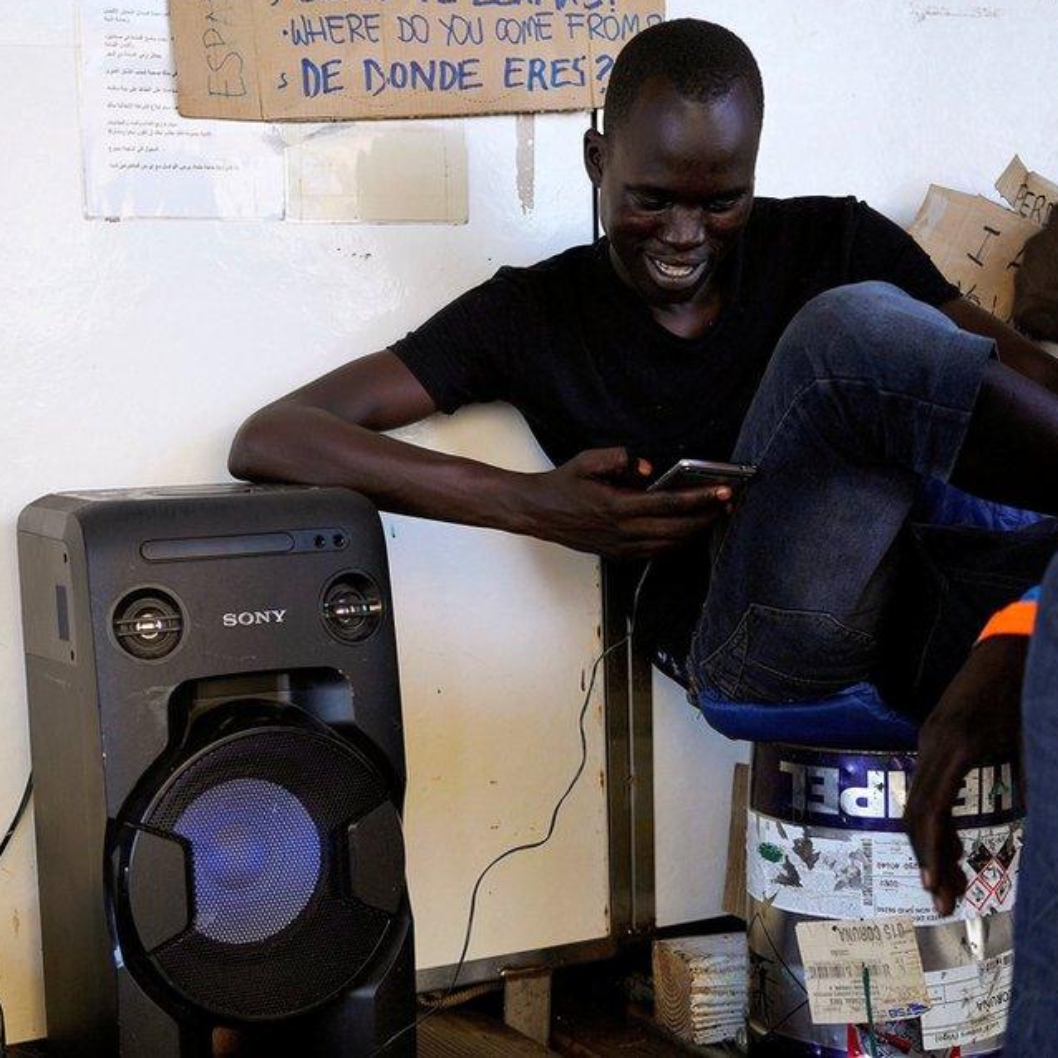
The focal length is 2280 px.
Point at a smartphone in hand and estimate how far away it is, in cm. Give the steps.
Pixel: (703, 475)
Opposite edges: (654, 480), (755, 470)
Size in pixels = √((755 − 654)² + (480 − 470)²) = 101 px
True size ≈ 9.6 cm
Distance = focal length × true size / size in pixels = 2280 × 9.6 / 101 = 216.7 cm
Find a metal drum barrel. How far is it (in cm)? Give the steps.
Pixel: (874, 876)
Opposite edges: (775, 743), (970, 1055)
Size in pixels = √((970 − 775)² + (1055 − 743)²) = 368 px
True size ≈ 35.8 cm
Distance = focal length × true size / size in pixels = 2280 × 35.8 / 368 = 221.8 cm
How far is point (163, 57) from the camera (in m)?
2.404
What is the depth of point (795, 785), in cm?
225.7
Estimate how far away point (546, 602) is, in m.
2.593
